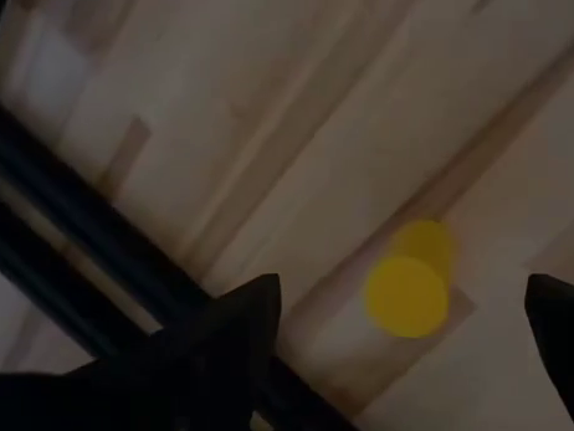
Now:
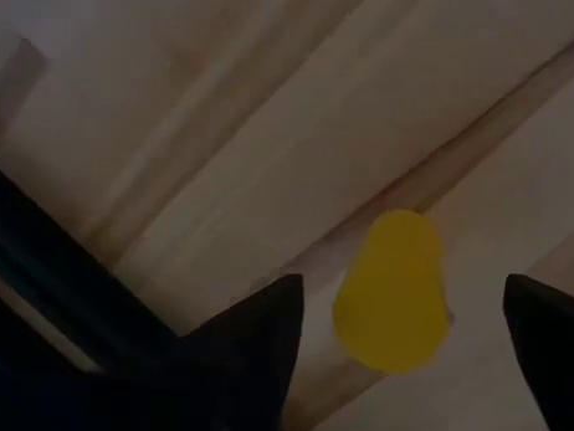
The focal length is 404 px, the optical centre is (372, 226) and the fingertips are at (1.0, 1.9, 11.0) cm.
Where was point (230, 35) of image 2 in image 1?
[278, 95]
